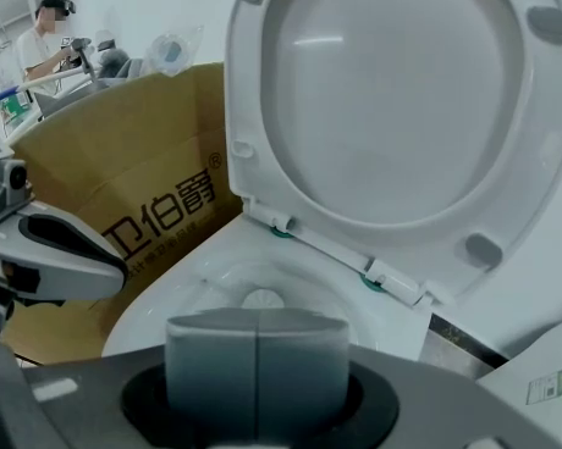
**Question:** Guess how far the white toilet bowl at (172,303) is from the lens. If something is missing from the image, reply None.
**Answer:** Roughly 24.2cm.

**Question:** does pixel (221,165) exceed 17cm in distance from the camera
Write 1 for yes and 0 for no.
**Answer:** 1

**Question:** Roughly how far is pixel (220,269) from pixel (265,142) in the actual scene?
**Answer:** I'd say 20.8cm.

